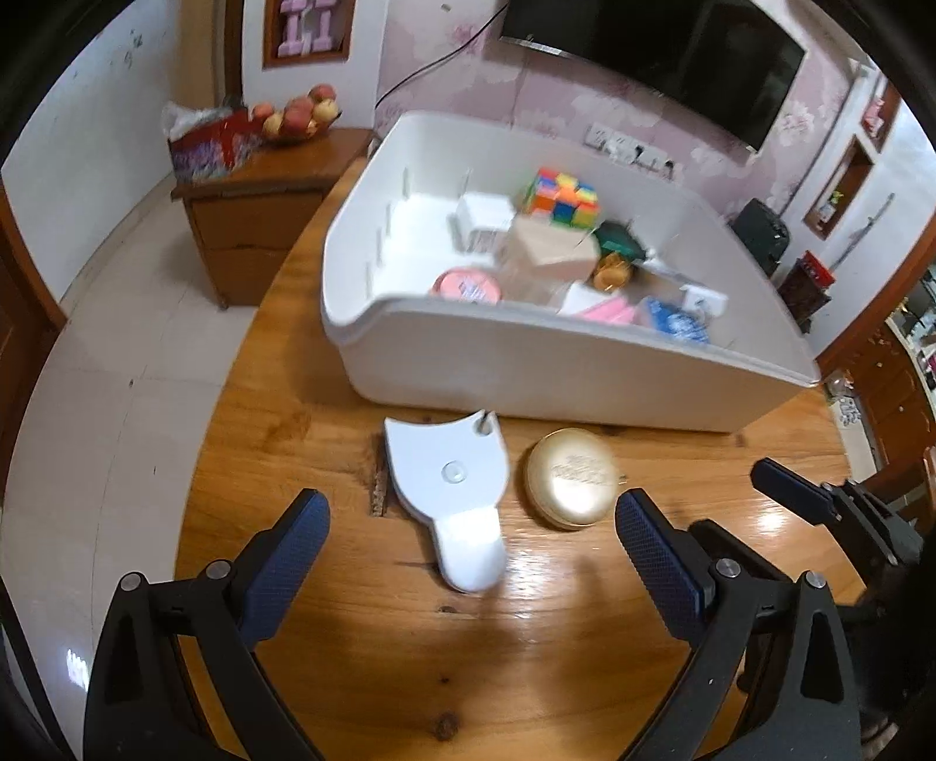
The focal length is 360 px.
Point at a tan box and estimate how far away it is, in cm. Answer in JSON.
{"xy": [553, 252], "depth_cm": 20.6}
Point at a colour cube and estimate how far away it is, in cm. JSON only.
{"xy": [562, 196], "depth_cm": 24.9}
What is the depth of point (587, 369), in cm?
15.0
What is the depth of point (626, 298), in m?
0.277
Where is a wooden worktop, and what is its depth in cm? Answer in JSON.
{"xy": [362, 656], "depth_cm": 12.0}
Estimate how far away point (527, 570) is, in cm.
15.5
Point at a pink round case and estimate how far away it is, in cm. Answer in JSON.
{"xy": [468, 287], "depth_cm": 21.9}
